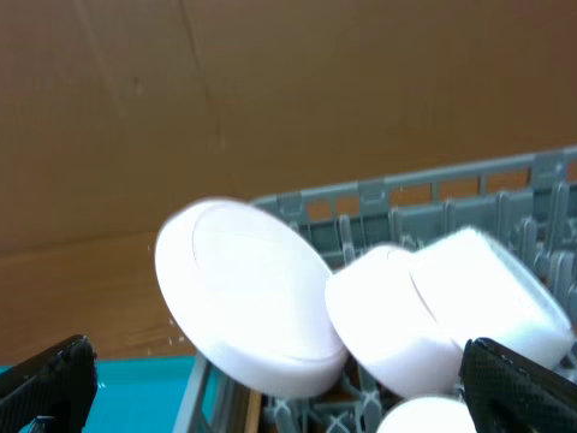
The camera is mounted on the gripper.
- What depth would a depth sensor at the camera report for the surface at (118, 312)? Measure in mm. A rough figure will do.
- 503 millimeters
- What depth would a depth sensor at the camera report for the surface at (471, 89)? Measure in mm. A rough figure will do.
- 577 millimeters
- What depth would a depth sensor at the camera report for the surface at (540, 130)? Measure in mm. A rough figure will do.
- 603 millimeters
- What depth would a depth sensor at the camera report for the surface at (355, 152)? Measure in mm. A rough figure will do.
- 626 millimeters
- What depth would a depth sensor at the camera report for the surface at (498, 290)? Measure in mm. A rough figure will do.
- 243 millimeters
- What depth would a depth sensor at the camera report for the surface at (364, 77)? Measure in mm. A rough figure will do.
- 572 millimeters
